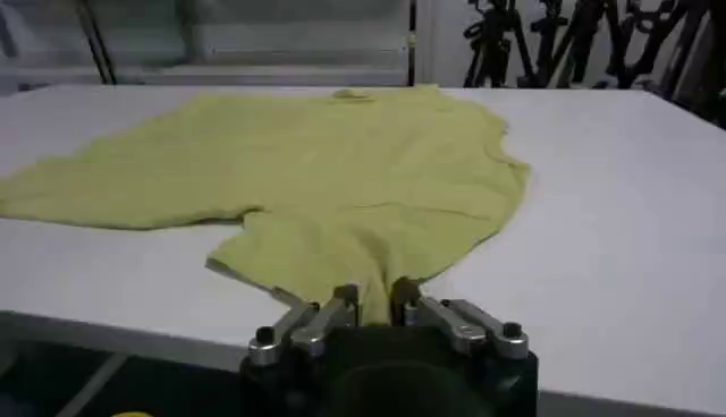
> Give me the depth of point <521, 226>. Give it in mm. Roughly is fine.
roughly 296 mm
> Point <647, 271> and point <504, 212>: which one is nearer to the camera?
point <647, 271>
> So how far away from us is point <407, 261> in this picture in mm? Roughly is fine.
roughly 257 mm
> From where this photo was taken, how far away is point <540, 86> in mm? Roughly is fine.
roughly 1151 mm
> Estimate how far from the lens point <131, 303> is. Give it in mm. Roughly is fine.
roughly 243 mm
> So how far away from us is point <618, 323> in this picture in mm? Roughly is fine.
roughly 208 mm
